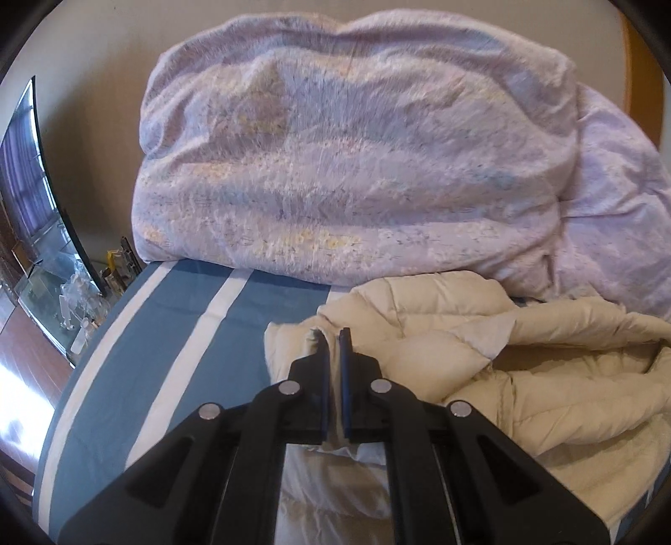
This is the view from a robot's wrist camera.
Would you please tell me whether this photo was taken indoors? Yes, it was.
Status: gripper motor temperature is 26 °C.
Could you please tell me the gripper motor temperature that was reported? 26 °C
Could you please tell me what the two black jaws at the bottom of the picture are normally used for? They are used for gripping and picking up objects.
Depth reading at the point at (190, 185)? Around 0.266 m
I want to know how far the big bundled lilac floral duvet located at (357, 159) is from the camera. Around 0.243 m
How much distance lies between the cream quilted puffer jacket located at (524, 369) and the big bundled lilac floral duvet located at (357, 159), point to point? Around 0.247 m
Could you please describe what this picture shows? A black gripper points toward a cream quilted jacket and a bundled lilac floral duvet lying on blue fabric with white stripes.
